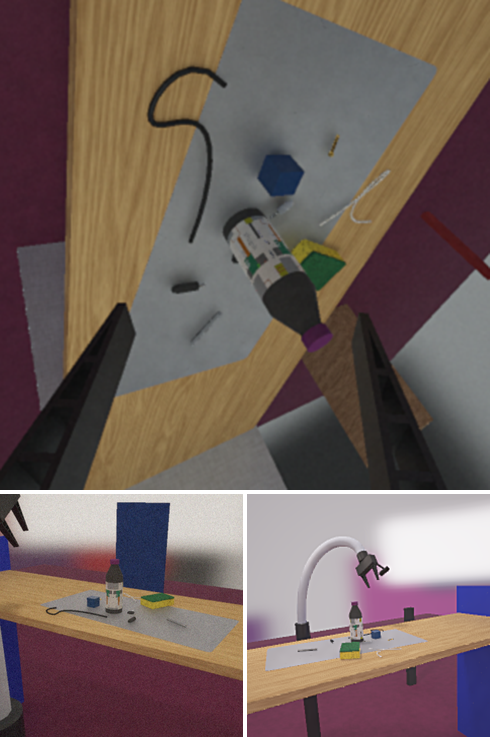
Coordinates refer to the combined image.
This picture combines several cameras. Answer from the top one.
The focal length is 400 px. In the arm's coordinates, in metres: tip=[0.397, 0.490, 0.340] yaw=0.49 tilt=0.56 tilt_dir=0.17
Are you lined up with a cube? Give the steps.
Cube: pixel (280, 175)
Spot straight below the gripper: (90, 38)
Gap right in the picture ≈ 0.140 m
Gap up in the picture ≈ -0.161 m
Picture right, in the arm's axes = (cos(yaw), sin(yaw)) = (cos(0.49), sin(0.49)) = (0.882, 0.471)
Picture up, in the arm's axes = (-sin(yaw), cos(yaw)) = (-0.471, 0.882)
Move = gap right * picture right + gap up * picture up = 0.140 * (0.882, 0.471) + (-0.161) * (-0.471, 0.882) = (0.199, -0.076) m
Goal = tip + move = (0.397, 0.490) + (0.199, -0.076) = (0.596, 0.414) m
Distance to move = sqrt(0.199^2 + (-0.076)^2) = 0.213 m
Lined up (within 0.02 m)? 0.213 >= 0.02, so no
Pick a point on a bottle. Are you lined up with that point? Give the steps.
Bottle: pixel (276, 276)
Spot straight below the gripper: (90, 38)
Gap right in the picture ≈ 0.099 m
Gap up in the picture ≈ -0.232 m
Picture right, in the arm's axes = (cos(yaw), sin(yaw)) = (cos(0.49), sin(0.49)) = (0.882, 0.471)
Picture up, in the arm's axes = (-sin(yaw), cos(yaw)) = (-0.471, 0.882)
Move = gap right * picture right + gap up * picture up = 0.099 * (0.882, 0.471) + (-0.232) * (-0.471, 0.882) = (0.197, -0.158) m
Goal = tip + move = (0.397, 0.490) + (0.197, -0.158) = (0.594, 0.332) m
Distance to move = sqrt(0.197^2 + (-0.158)^2) = 0.253 m
Lined up (within 0.02 m)? 0.253 >= 0.02, so no
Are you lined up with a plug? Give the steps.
Plug: pixel (283, 208)
Spot straight below the gripper: (90, 38)
Gap right in the picture ≈ 0.162 m
Gap up in the picture ≈ -0.247 m
Picture right, in the arm's axes = (cos(yaw), sin(yaw)) = (cos(0.49), sin(0.49)) = (0.882, 0.471)
Picture up, in the arm's axes = (-sin(yaw), cos(yaw)) = (-0.471, 0.882)
Move = gap right * picture right + gap up * picture up = 0.162 * (0.882, 0.471) + (-0.247) * (-0.471, 0.882) = (0.259, -0.142) m
Goal = tip + move = (0.397, 0.490) + (0.259, -0.142) = (0.656, 0.348) m
Distance to move = sqrt(0.259^2 + (-0.142)^2) = 0.295 m
Lined up (within 0.02 m)? 0.295 >= 0.02, so no
